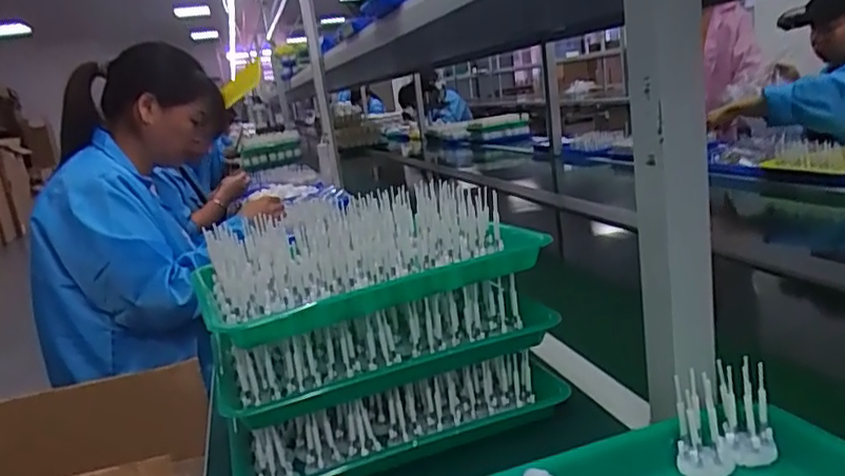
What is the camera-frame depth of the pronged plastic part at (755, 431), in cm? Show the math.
Edges: (743, 355), (763, 466)
Physical size across the view ≈ 8.5 cm
Size in the image = sqrt((763 - 743)^2 + (466 - 355)^2) = 113 px
Focal length ≈ 640 px
Distance from the camera = focal length * physical size / size in the image = 640 * 8.5 / 113 = 48.1 cm
